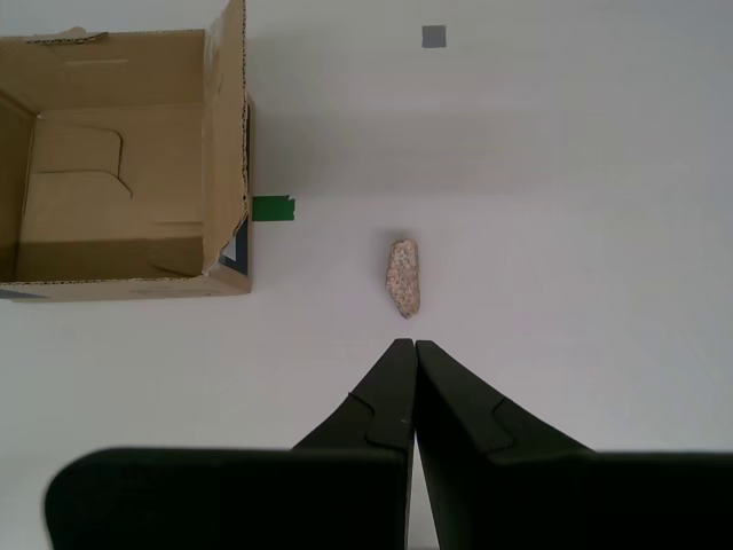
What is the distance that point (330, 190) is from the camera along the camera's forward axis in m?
0.440

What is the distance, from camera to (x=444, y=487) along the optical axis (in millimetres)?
75

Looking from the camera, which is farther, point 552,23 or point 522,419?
point 552,23

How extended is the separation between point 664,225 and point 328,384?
35.6 centimetres

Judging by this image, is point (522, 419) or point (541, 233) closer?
point (522, 419)

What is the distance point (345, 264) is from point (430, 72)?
22.2 cm

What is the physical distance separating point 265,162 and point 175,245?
12.1 centimetres

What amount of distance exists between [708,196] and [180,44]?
509mm

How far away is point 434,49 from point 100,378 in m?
0.468

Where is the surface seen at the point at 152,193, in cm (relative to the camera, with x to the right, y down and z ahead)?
(-22.2, -8.6, 43.7)

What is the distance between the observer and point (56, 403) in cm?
40.7

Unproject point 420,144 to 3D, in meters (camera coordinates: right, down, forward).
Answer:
(0.045, -0.136, 0.447)

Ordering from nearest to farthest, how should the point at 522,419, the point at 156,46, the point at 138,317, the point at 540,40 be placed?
the point at 522,419, the point at 156,46, the point at 138,317, the point at 540,40

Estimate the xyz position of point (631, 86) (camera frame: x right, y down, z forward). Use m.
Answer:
(0.263, -0.199, 0.452)

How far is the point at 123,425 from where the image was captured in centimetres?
40.2

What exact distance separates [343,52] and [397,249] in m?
0.237

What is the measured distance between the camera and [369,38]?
18.57 inches

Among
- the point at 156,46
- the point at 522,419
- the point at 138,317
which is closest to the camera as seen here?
the point at 522,419

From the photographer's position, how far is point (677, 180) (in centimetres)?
43.3

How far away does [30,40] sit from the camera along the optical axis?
0.358 m

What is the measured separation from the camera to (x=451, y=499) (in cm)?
7.1

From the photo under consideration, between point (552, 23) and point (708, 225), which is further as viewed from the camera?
point (552, 23)

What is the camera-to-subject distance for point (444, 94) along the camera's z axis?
0.456 metres
